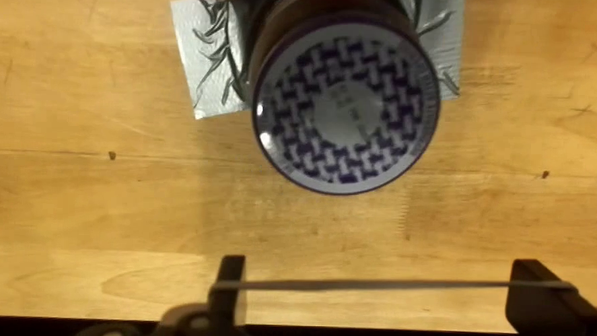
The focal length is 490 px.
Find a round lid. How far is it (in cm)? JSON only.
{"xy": [347, 85], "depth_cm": 17.2}
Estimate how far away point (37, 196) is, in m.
0.341
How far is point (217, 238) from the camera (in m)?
0.358
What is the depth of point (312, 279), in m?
0.373
